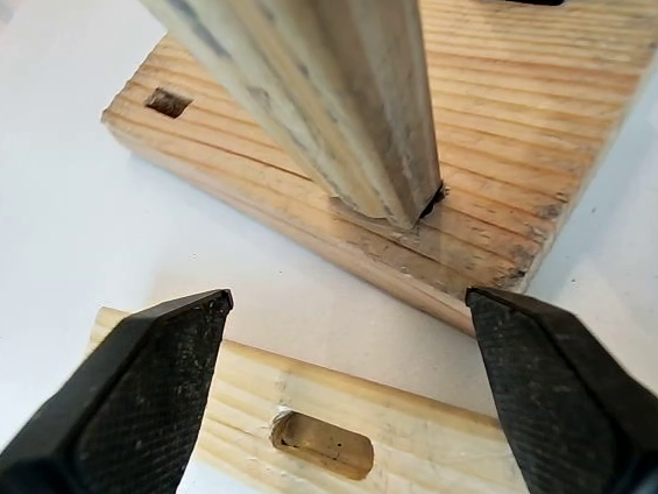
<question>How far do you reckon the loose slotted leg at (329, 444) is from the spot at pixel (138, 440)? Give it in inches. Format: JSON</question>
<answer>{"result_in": 2.3}</answer>
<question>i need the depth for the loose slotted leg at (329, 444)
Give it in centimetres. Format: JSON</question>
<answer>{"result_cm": 10.1}</answer>
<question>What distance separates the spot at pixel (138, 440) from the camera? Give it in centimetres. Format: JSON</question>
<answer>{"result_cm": 5.9}</answer>
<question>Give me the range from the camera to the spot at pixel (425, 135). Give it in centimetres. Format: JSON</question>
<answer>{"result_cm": 8.5}</answer>
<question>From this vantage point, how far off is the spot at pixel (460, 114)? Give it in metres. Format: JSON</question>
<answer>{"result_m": 0.123}</answer>
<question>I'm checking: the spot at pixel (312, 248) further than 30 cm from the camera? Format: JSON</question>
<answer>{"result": false}</answer>
